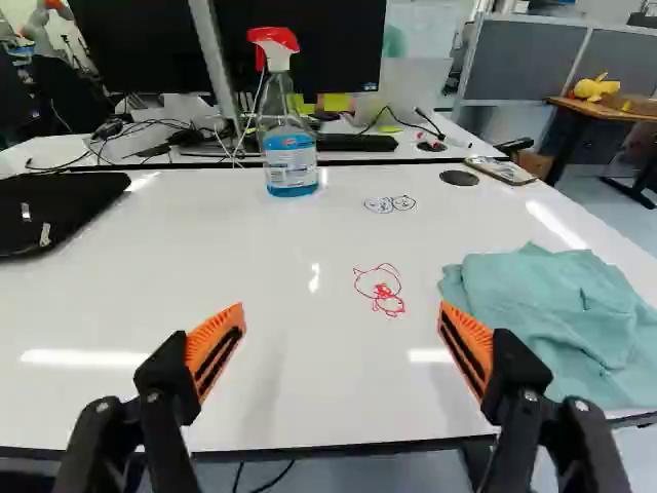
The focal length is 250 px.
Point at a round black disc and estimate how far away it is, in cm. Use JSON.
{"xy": [459, 179], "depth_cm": 58.1}
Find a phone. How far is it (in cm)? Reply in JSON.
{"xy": [499, 168], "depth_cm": 60.4}
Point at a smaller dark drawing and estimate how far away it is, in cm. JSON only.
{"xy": [390, 205], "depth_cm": 48.6}
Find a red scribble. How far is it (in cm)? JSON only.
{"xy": [382, 289], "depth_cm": 31.7}
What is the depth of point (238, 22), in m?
0.53
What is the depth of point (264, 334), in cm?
26.3
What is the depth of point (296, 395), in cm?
21.4
